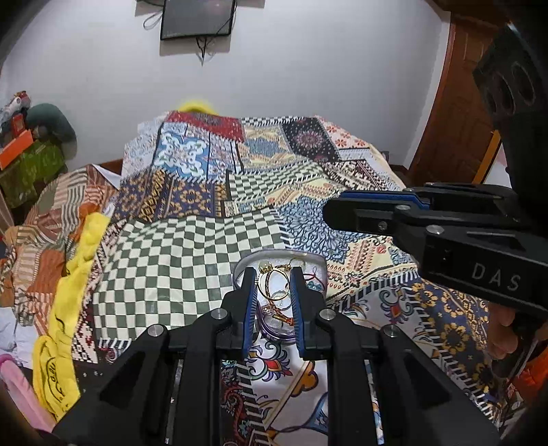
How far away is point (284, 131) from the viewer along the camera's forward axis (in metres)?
0.69

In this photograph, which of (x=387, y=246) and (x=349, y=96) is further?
(x=349, y=96)

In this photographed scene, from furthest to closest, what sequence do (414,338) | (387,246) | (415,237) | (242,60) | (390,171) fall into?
(242,60), (390,171), (387,246), (414,338), (415,237)

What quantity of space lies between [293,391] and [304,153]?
60.0 cm

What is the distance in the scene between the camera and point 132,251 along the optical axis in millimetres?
223

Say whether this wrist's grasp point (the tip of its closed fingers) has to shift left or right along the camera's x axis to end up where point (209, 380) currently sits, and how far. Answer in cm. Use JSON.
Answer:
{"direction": "left", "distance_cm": 1.9}

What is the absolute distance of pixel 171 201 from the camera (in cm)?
34.4

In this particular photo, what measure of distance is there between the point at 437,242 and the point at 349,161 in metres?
0.61

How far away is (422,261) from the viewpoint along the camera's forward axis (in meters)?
0.06

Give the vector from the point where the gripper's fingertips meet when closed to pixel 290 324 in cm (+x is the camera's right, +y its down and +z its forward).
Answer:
(1.4, 6.0, 4.5)

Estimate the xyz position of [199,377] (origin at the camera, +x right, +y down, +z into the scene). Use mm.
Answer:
(-23, 47, 48)

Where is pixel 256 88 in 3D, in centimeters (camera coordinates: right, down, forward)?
(-11.4, -82.7, 113.1)

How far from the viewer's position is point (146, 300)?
0.612ft

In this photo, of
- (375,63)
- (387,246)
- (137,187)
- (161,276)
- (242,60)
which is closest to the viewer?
(161,276)

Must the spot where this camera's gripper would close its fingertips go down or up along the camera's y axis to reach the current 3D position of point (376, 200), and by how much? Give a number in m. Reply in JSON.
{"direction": "up", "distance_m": 0.046}

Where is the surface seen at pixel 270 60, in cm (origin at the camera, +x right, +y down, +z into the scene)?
(-3.0, -97.5, 101.6)

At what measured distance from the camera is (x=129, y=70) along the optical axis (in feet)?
2.52

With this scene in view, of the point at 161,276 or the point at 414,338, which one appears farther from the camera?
the point at 161,276

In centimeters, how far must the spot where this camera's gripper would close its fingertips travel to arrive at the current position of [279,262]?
10.0

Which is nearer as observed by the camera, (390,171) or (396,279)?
(396,279)

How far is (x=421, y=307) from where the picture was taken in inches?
7.15

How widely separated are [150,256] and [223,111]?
1.22 m

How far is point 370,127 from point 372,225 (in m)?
1.82

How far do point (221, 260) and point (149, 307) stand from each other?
10.5 cm

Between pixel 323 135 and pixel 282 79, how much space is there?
0.77 metres

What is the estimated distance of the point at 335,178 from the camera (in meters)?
0.43

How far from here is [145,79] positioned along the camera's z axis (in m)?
0.85
